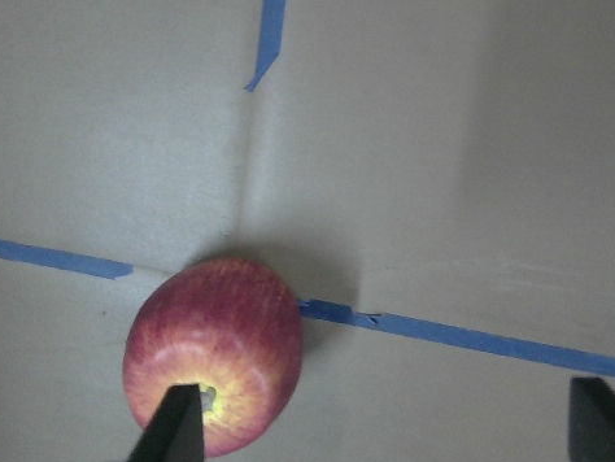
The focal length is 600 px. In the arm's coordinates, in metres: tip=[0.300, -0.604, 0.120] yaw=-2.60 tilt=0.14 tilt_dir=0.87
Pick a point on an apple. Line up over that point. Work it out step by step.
Apple: pixel (218, 328)
Spot straight below the gripper: (397, 259)
Gap right in the picture ≈ -0.068 m
Gap up in the picture ≈ -0.013 m
Picture right, in the arm's axes = (cos(yaw), sin(yaw)) = (cos(-2.60), sin(-2.60)) = (-0.857, -0.516)
Picture up, in the arm's axes = (-sin(yaw), cos(yaw)) = (0.516, -0.857)
Move = gap right × picture right + gap up × picture up = -0.068 × (-0.857, -0.516) + (-0.013) × (0.516, -0.857) = (0.052, 0.046) m
Target = tip + move = (0.300, -0.604) + (0.052, 0.046) = (0.352, -0.558) m
Length of the move = √(0.052² + 0.046²) = 0.069 m
Already lined up (within 0.02 m)? 0.069 ≥ 0.02, so no
